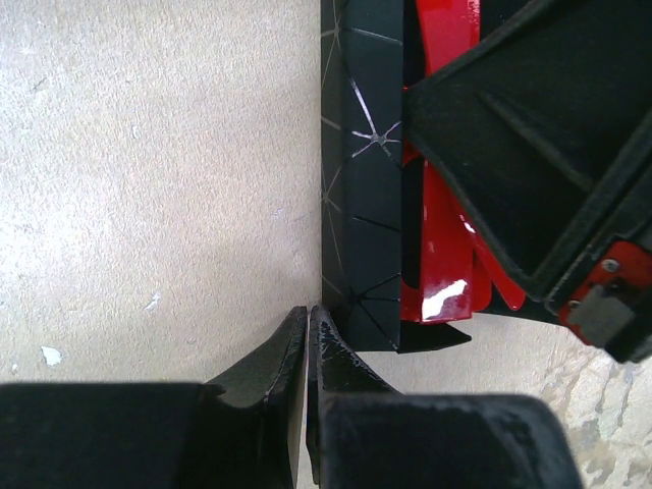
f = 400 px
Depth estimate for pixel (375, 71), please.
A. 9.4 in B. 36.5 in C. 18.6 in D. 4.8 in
D.
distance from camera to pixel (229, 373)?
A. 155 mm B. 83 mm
B.
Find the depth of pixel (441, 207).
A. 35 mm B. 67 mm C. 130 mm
C.
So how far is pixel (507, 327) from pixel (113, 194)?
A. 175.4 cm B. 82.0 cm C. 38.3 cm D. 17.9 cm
D.
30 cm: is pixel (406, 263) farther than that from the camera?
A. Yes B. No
B.
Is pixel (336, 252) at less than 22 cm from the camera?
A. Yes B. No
A.
